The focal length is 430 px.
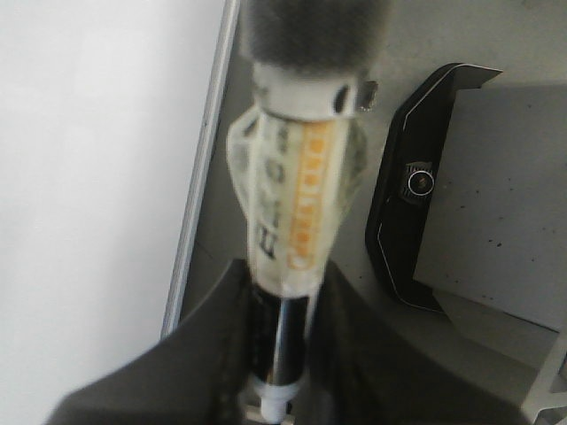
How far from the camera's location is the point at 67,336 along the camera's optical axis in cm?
33.0

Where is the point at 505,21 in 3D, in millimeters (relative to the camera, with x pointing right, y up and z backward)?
(515, 399, -1020)

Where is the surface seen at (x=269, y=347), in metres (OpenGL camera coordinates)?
(-0.004, -0.039, -0.109)

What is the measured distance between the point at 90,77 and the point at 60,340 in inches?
7.65

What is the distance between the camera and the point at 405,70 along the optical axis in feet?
3.449

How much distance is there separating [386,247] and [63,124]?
0.775 metres

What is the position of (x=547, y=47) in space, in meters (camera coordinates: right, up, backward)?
(0.605, 0.335, -1.008)

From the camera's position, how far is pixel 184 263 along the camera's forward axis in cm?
41.4

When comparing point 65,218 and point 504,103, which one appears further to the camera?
point 504,103

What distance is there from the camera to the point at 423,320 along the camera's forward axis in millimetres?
1038

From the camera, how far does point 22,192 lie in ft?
0.936

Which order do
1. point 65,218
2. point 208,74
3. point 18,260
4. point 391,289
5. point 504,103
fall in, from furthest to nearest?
point 391,289, point 504,103, point 208,74, point 65,218, point 18,260

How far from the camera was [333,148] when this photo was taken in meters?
0.077

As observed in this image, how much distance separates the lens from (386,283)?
1002 mm

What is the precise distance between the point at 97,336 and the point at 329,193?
333 millimetres

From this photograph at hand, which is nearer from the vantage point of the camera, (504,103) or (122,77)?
(122,77)

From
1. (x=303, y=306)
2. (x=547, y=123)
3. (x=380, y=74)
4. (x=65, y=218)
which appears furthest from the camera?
(x=380, y=74)

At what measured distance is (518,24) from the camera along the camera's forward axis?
3.334 feet

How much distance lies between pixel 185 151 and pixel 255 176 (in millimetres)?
317

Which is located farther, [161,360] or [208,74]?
[208,74]

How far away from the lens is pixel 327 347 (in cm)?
9.3

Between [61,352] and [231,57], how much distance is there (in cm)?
29.9

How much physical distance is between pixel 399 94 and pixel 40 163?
907mm
